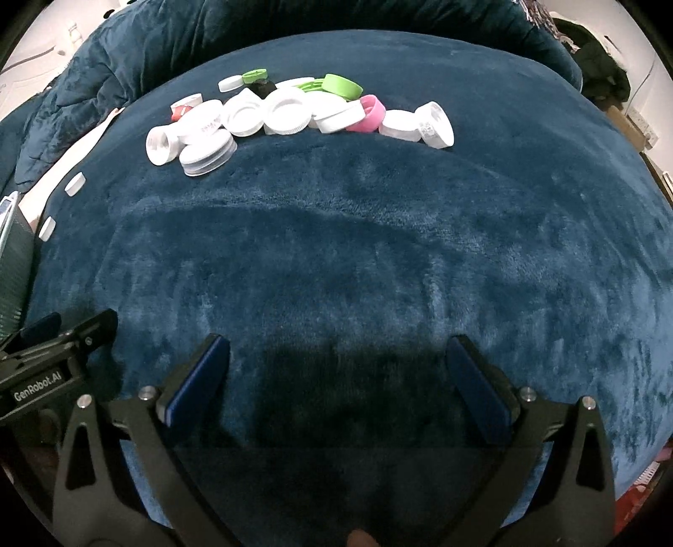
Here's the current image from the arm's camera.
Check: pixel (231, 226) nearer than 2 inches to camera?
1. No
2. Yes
1. No

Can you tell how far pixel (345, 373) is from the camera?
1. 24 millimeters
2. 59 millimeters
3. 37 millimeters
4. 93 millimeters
4. 93 millimeters

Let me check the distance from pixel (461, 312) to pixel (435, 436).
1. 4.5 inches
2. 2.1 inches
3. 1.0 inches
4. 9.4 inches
2. 2.1 inches

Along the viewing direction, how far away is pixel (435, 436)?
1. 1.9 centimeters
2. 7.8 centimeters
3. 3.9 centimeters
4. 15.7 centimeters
2. 7.8 centimeters

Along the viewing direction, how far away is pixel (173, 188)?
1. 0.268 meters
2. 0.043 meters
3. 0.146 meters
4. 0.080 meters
3. 0.146 meters

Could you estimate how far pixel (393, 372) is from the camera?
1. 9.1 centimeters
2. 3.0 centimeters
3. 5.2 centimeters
1. 9.1 centimeters

